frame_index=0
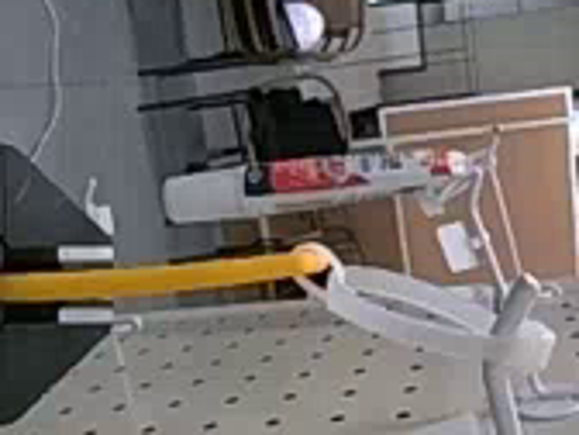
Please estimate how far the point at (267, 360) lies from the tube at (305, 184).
0.11 m
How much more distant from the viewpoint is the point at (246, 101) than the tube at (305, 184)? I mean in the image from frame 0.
2.62 m
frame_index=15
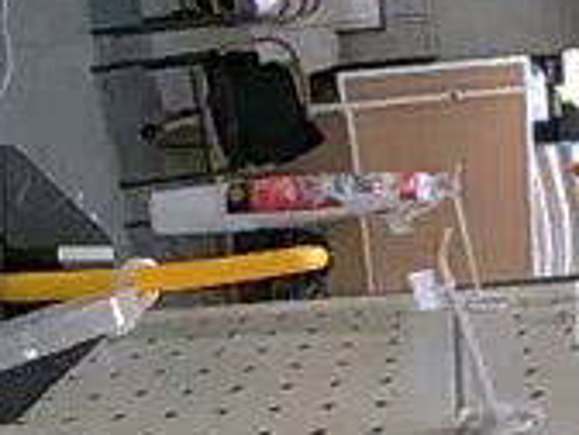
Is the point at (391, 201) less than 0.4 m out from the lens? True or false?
false
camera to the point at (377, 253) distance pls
3.61 m
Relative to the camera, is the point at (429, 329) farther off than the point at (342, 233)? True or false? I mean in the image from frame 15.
false
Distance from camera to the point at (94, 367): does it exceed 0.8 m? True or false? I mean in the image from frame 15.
false
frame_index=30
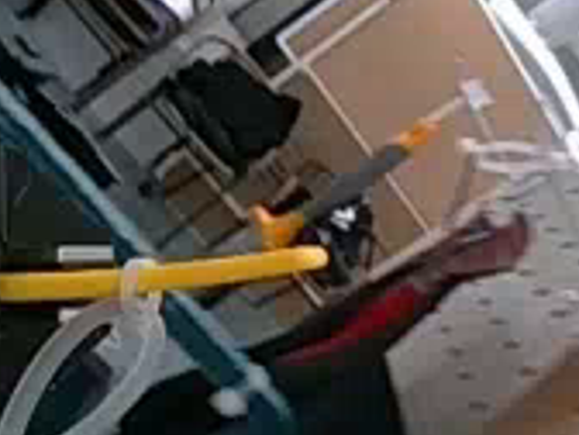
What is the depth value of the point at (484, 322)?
0.41 m
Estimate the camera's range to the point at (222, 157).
3.10 m
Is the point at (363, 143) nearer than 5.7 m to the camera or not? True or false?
true
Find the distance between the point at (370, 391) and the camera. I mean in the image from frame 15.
0.40 m
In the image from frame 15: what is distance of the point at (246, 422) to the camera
0.39 m
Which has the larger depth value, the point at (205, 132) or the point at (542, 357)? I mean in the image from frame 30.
the point at (205, 132)
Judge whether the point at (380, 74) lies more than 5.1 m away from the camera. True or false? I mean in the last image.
false
